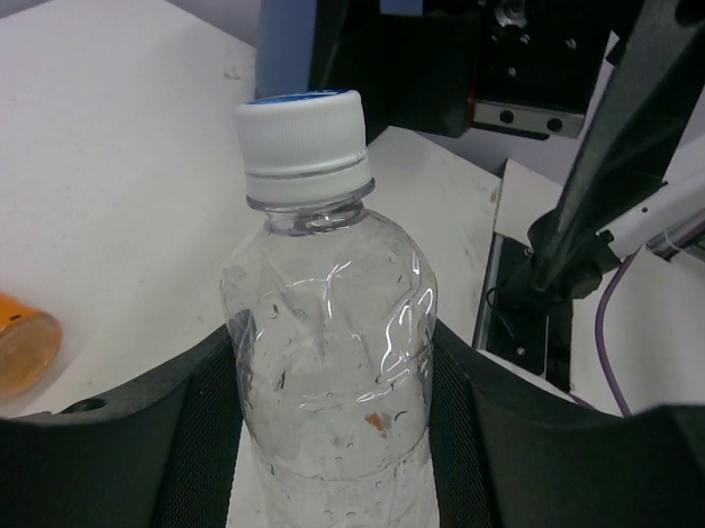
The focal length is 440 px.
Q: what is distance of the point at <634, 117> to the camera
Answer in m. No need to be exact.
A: 0.12m
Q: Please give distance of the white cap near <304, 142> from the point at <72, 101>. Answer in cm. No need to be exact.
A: 55cm
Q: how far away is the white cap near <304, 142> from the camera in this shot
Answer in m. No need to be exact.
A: 0.09m
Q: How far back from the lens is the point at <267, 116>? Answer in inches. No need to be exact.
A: 4in
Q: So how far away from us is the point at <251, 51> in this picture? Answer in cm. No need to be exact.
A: 70cm
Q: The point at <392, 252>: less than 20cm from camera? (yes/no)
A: Yes
